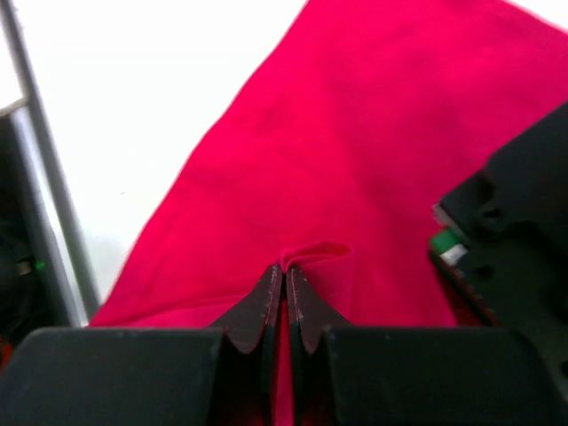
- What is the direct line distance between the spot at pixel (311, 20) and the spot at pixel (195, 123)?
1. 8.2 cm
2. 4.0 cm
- 1.
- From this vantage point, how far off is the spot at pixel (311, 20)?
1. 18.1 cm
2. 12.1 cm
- 1.
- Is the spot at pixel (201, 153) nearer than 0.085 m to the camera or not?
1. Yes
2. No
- 2.
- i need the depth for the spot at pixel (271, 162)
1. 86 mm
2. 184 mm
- 2.
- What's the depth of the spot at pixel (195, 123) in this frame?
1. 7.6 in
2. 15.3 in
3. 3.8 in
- 1.
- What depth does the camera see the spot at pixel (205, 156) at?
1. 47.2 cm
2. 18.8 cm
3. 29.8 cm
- 2.
